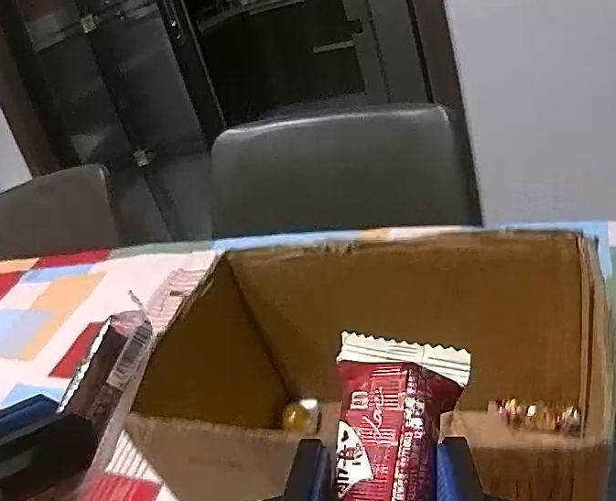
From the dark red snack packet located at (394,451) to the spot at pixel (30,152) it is 7.0 feet.
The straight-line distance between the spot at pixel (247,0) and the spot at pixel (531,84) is 8.2 feet.
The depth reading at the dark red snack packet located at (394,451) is 0.4 feet.
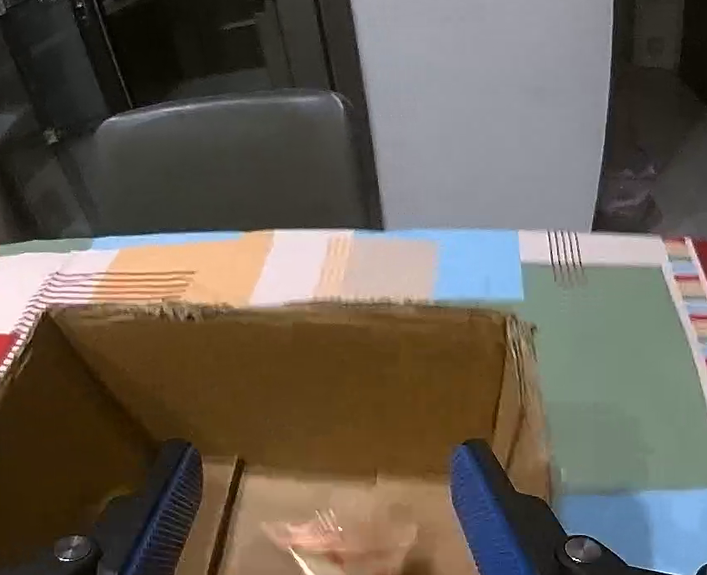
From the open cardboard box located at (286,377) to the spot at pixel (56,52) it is 5.2 feet.
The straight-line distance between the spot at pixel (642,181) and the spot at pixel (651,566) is 4.7 feet.
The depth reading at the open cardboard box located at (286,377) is 0.8 feet.
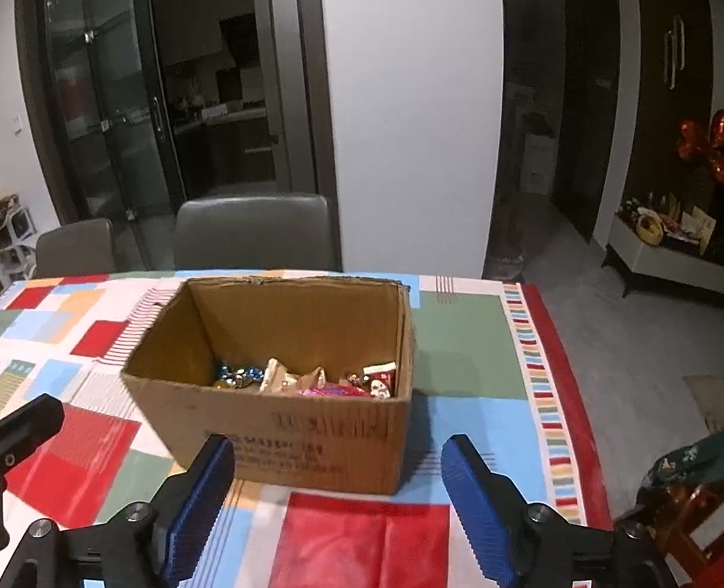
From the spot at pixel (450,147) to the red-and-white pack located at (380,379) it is 3.5 feet.
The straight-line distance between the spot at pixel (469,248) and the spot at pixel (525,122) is 7.8 feet.
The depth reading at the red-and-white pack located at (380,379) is 1.3 feet.
